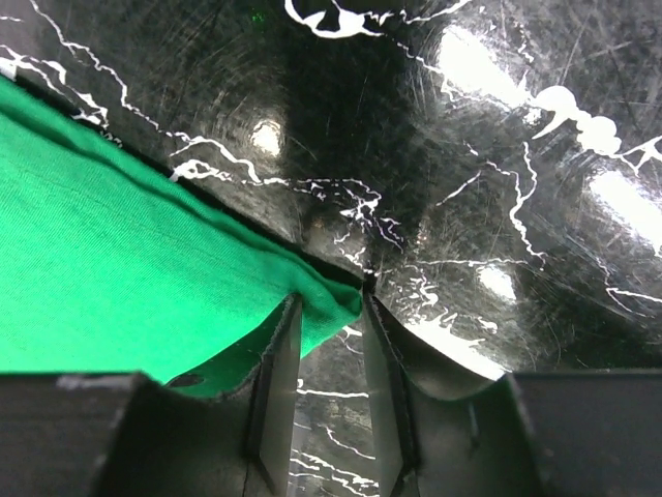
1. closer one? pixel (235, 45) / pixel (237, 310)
pixel (235, 45)
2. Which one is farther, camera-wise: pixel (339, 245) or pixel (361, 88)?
pixel (339, 245)
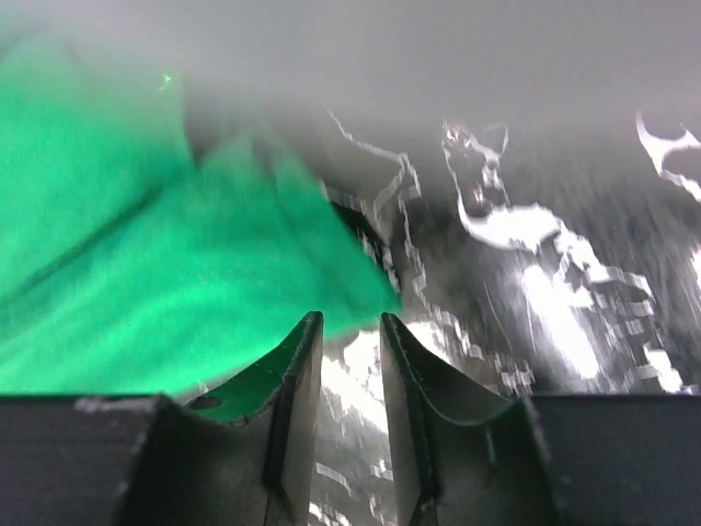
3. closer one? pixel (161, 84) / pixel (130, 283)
pixel (161, 84)
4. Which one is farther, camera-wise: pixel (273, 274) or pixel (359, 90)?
pixel (273, 274)
